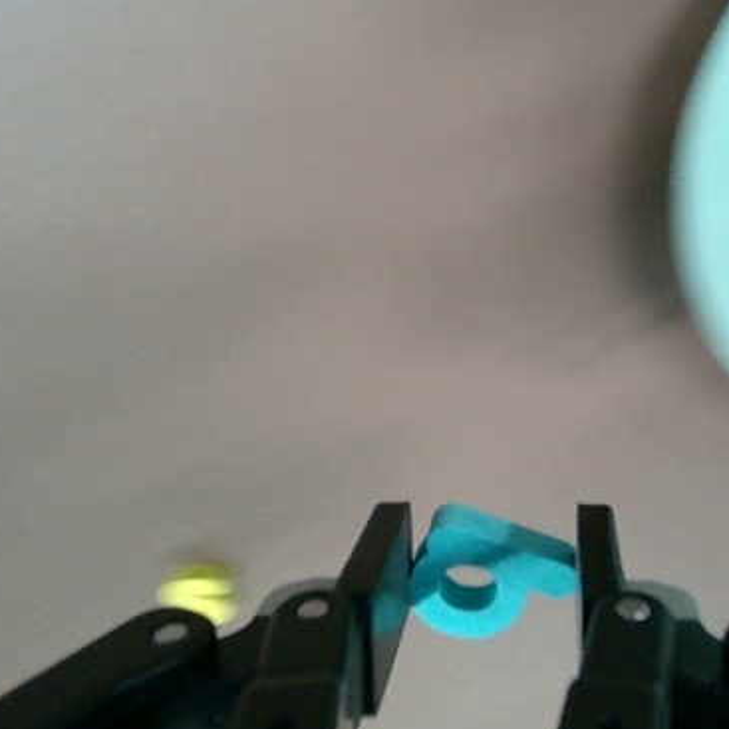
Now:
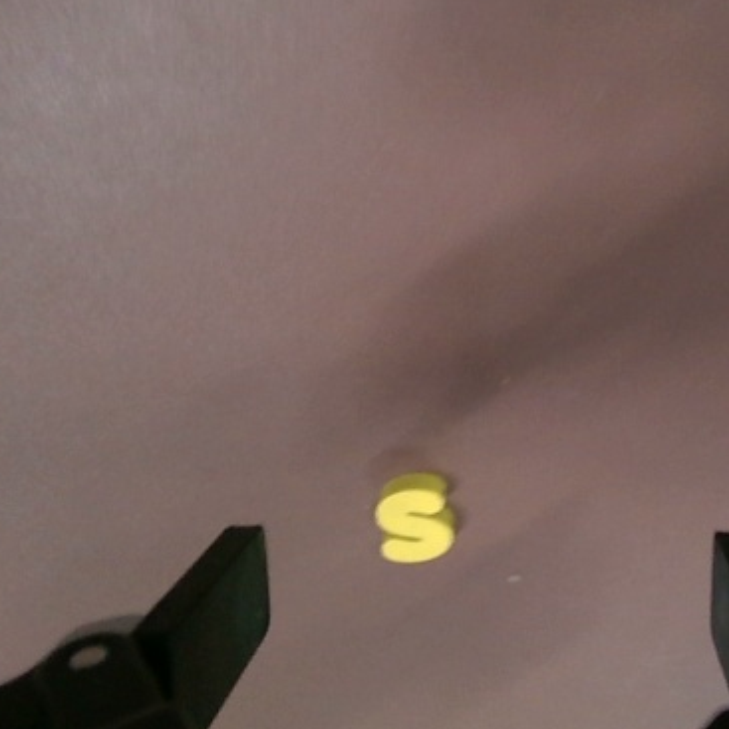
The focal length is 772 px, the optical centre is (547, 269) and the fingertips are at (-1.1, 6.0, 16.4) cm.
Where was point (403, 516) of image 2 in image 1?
[194, 597]
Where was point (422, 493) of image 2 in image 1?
[214, 582]
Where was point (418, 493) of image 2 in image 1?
[211, 582]
